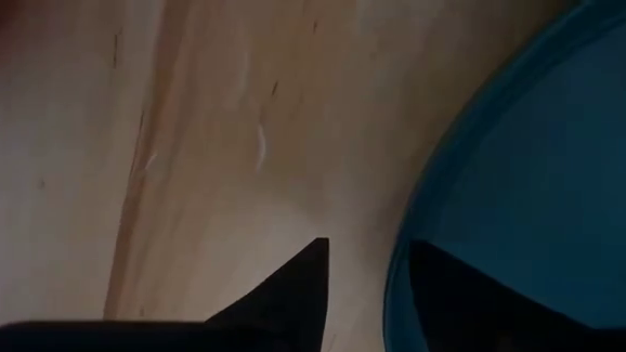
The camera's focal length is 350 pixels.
<question>Compute the lateral displacement of the blue plate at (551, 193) from the center of the fingertips.</question>
<answer>Probably 6.1 cm to the right.</answer>
<question>How far must the end effector move forward until its tips are level with the blue plate?</question>
<answer>Around 1.7 cm to go.</answer>
<question>As seen by the hand camera, should the hand move up or down to line up on the blue plate?</question>
<answer>The answer is up.</answer>
